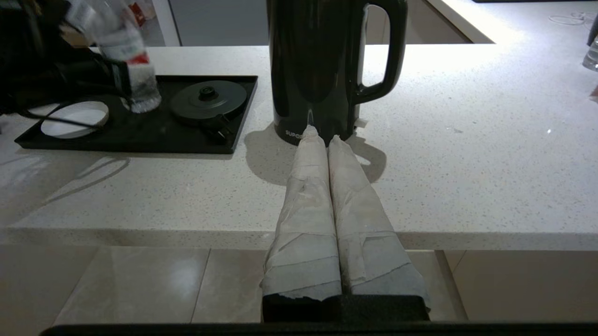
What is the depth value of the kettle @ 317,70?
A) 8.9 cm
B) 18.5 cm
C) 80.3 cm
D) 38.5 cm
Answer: D
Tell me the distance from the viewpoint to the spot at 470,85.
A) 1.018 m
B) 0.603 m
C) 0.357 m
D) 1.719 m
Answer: B
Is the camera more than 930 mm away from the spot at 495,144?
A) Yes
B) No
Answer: B
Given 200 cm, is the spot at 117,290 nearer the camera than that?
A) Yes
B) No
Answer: A
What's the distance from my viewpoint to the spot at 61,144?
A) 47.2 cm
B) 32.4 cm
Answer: A
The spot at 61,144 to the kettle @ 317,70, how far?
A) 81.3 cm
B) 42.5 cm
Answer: B
